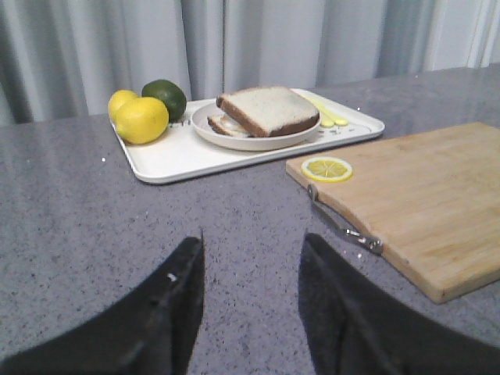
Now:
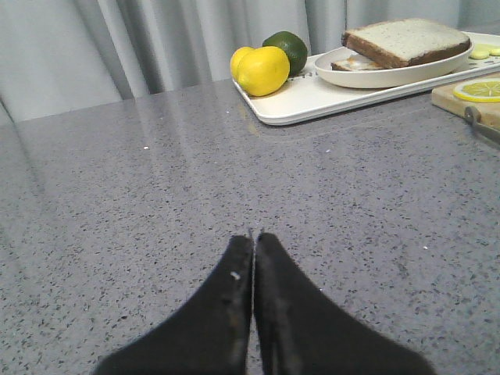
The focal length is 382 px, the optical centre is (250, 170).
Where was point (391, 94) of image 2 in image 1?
[255, 160]
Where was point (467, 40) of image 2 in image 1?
[317, 114]
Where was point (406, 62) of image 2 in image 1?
[268, 133]
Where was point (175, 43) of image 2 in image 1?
[47, 74]
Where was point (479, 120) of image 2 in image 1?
[316, 198]
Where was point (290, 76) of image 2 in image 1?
[169, 122]
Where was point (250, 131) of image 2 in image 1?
[126, 187]
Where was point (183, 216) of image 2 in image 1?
[50, 291]
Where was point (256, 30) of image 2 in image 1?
[137, 70]
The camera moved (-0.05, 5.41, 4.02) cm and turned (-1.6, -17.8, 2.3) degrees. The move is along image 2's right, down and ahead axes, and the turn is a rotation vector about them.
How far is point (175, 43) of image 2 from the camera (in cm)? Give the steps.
Same point in image 1: (47, 74)
Lens distortion: small
Without the rotation = (47, 74) rotated by (1.6, 17.8, -2.3) degrees = (177, 78)
Disparity in y = 78 - 43 = 35 px
Pixels from centre = 78 - 170 = -92 px
Depth = (focal length * move down - pixels from centre * move ahead) / disparity = (382 * 5.41 - (-92) * 4.02) / 35 = (2066.62 - (-369.84)) / 35 = 2436.46 / 35 = 69.6 cm
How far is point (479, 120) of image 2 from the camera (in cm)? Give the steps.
Same point in image 1: (316, 198)
Lens distortion: small
Without the rotation = (316, 198) rotated by (1.6, 17.8, -2.3) degrees = (450, 184)
Disparity in y = 184 - 120 = 64 px
Pixels from centre = 184 - 170 = 14 px
Depth = (focal length * move down - pixels from centre * move ahead) / disparity = (382 * 5.41 - 14 * 4.02) / 64 = (2066.62 - 56.28) / 64 = 2010.34 / 64 = 31.4 cm
